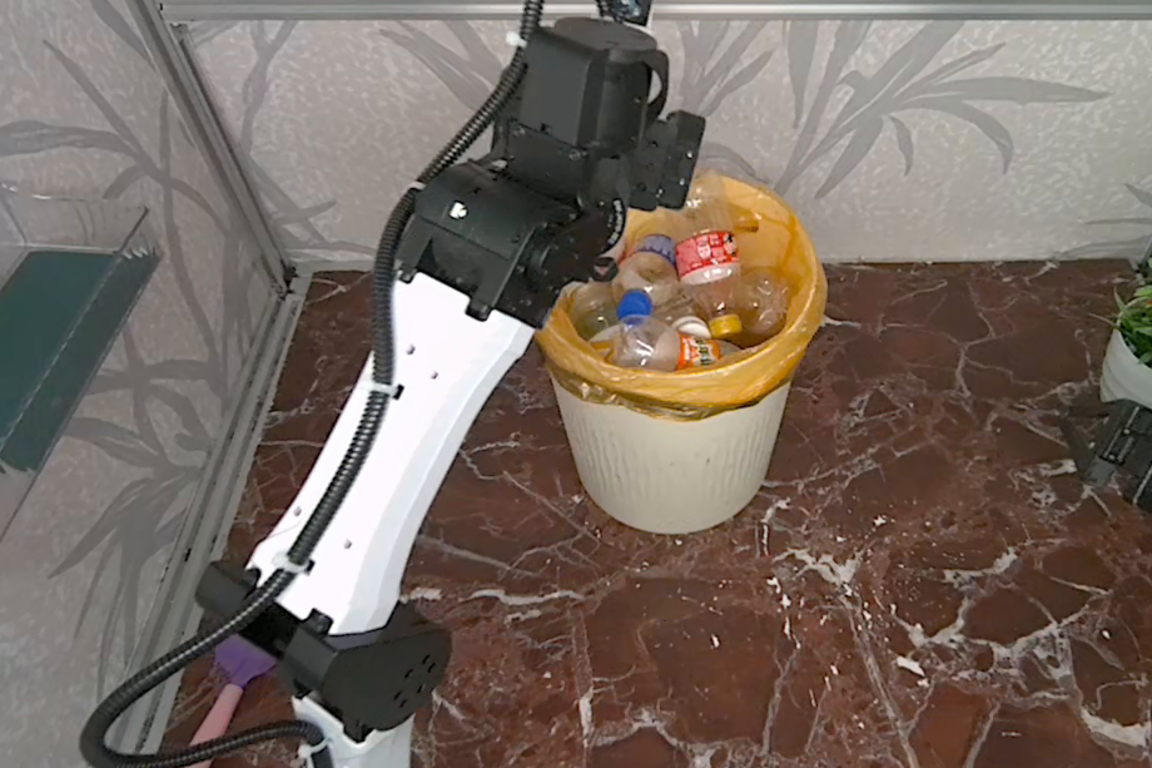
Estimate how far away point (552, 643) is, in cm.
90.8
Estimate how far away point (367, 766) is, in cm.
55.4
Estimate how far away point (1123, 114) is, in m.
1.10
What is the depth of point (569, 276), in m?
0.49
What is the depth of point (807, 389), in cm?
110.8
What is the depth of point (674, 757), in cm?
83.8
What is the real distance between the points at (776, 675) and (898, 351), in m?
0.44
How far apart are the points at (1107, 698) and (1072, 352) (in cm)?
43.7
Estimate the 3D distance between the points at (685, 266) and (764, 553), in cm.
32.5
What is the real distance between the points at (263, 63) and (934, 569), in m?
0.92
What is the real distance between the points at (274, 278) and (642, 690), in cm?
75.3
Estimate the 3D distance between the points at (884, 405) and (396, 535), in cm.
73.1
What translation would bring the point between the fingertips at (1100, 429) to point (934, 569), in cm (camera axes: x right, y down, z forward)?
-7.2, 16.5, 21.8
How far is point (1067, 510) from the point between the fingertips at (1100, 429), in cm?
29.5
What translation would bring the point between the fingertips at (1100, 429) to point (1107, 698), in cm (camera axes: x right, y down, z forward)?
6.7, 26.6, 13.2
